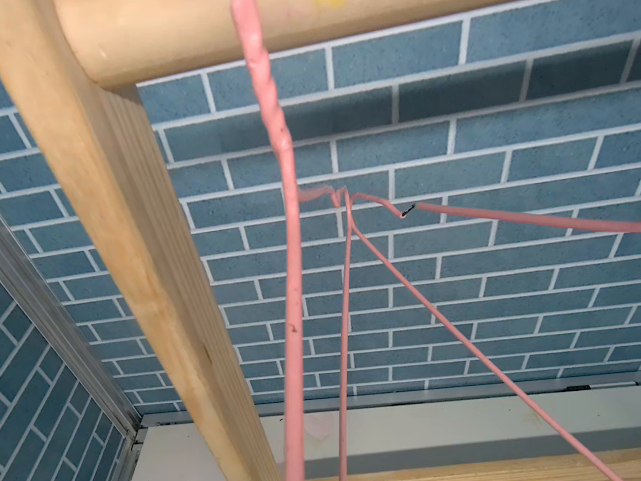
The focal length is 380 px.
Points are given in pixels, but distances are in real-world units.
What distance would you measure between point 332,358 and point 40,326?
0.437m

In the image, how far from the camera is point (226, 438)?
182 mm

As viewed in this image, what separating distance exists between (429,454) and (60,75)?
0.605 m

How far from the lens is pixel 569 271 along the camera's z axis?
1.733 ft

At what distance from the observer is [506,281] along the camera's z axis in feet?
1.752

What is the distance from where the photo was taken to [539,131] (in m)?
0.429

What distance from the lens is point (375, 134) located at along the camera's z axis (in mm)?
423

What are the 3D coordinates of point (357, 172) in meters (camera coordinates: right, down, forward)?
(0.040, -0.067, 0.444)

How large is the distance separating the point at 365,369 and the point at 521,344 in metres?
0.243

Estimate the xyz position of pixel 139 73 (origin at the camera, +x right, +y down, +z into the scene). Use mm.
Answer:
(-50, -42, 107)

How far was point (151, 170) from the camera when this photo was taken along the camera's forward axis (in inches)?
5.48

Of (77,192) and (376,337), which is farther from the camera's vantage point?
(376,337)

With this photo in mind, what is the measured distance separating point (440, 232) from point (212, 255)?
0.293 metres

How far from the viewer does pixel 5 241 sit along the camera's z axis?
45.0 centimetres

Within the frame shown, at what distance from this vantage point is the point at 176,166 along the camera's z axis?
1.410ft

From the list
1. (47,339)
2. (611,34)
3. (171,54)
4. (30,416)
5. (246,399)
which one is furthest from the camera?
(47,339)

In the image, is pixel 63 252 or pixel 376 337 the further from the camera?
pixel 376 337

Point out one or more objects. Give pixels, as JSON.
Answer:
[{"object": "pink hanger", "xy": [291, 341]}]
